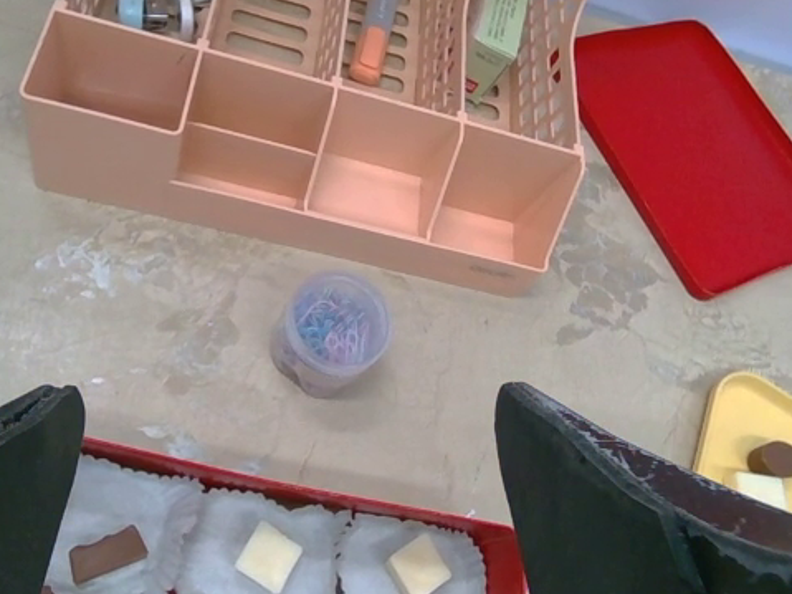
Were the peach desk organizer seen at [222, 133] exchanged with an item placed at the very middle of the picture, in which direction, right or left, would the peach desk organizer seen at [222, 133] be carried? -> right
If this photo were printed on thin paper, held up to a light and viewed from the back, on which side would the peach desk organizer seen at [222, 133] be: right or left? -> right
